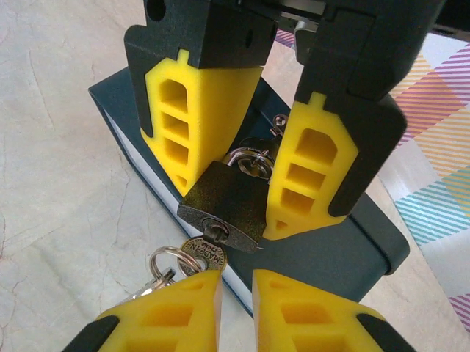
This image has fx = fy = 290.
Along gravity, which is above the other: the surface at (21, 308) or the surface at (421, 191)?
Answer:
the surface at (421, 191)
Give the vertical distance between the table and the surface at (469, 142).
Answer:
14.1 centimeters
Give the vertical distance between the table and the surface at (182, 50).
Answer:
17.5 centimeters
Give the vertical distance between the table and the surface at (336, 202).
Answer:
17.2 centimeters
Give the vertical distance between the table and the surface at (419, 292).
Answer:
0.0 centimeters
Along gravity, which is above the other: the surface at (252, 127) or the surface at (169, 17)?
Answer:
the surface at (169, 17)
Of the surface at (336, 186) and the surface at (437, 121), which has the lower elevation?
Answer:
the surface at (437, 121)
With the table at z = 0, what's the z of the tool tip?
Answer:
13.6 centimeters
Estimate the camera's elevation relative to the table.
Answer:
21.6 centimeters
